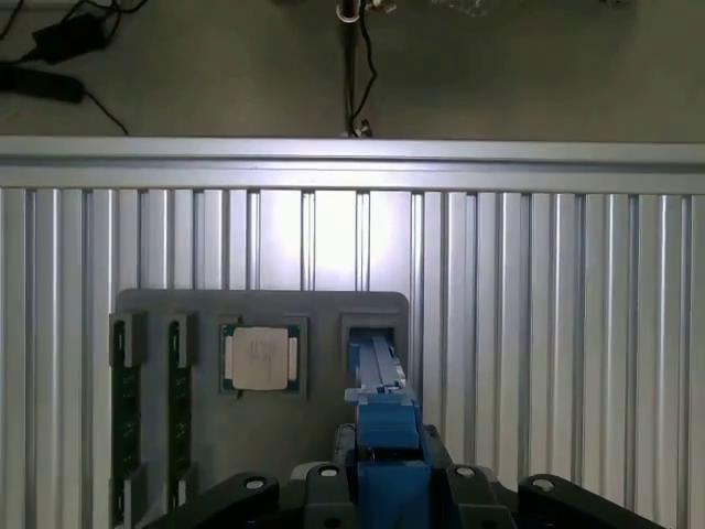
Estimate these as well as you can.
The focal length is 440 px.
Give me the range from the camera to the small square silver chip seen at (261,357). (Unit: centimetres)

Around 29.0 cm.

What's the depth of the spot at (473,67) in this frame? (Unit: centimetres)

Around 114.6 cm.

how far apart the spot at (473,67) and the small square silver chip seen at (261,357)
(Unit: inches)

Around 43.8 in.

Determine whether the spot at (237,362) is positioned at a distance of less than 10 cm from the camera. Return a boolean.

False

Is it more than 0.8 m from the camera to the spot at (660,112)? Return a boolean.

True

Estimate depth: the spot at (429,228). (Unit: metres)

Around 0.315 m.

